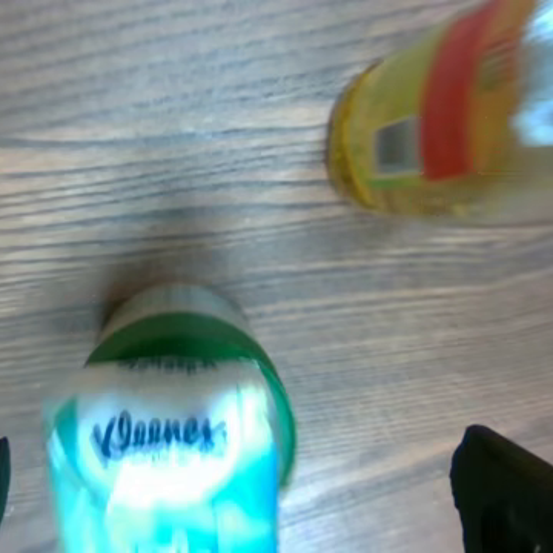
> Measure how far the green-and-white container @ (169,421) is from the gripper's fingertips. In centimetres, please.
1.7 cm.
